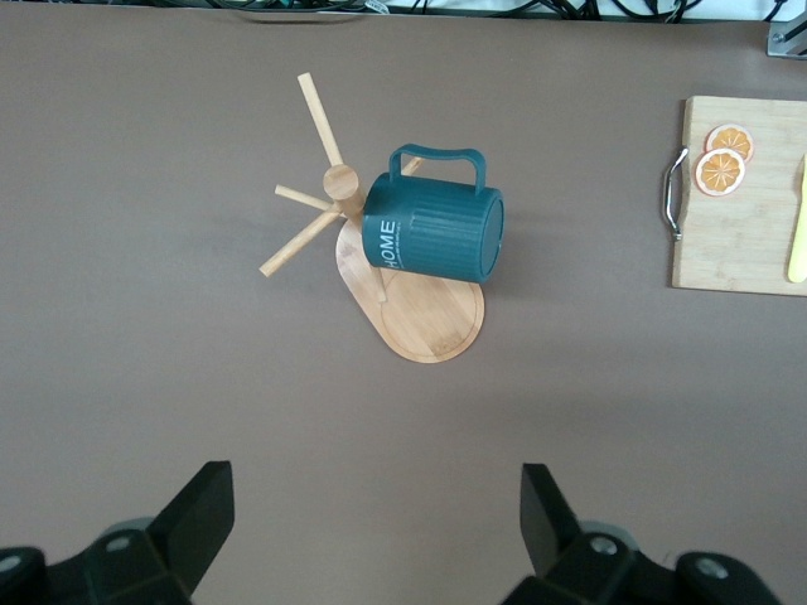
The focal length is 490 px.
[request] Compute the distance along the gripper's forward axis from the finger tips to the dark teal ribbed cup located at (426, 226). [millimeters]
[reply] In the gripper's forward direction, the gap from the tips to the dark teal ribbed cup located at (426, 226) measures 216 millimeters.
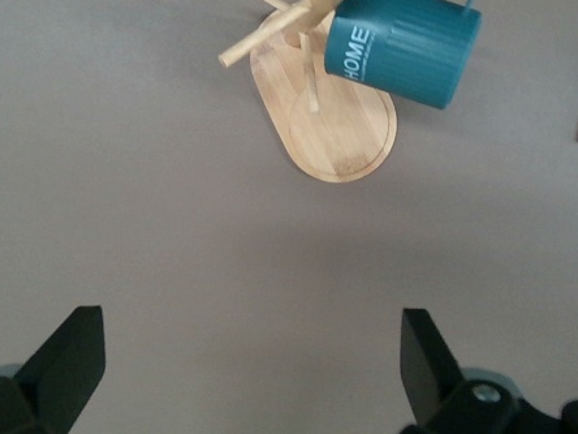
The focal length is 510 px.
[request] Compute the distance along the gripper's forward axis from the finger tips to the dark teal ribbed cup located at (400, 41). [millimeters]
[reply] In the gripper's forward direction, the gap from the tips to the dark teal ribbed cup located at (400, 41) measures 200 millimeters.
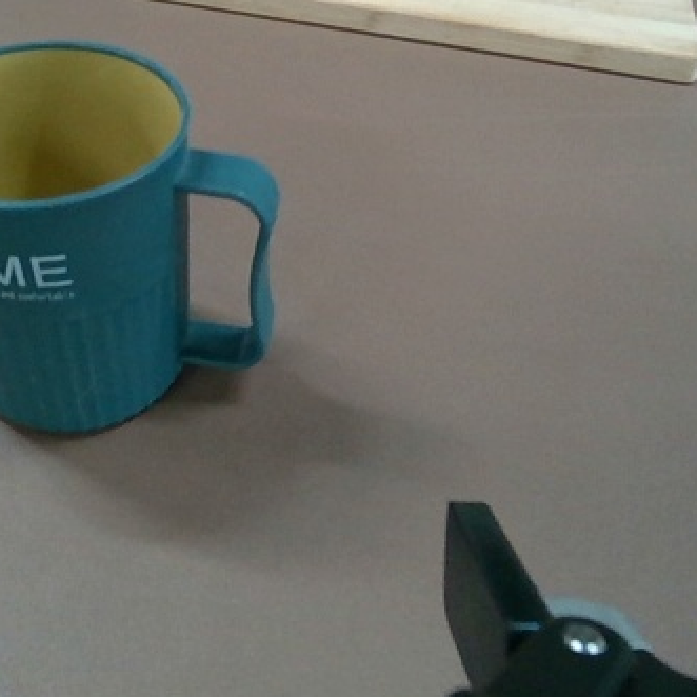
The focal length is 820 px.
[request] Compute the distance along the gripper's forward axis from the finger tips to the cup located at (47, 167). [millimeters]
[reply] In the gripper's forward direction, the gap from the tips to the cup located at (47, 167) measures 119 millimeters.
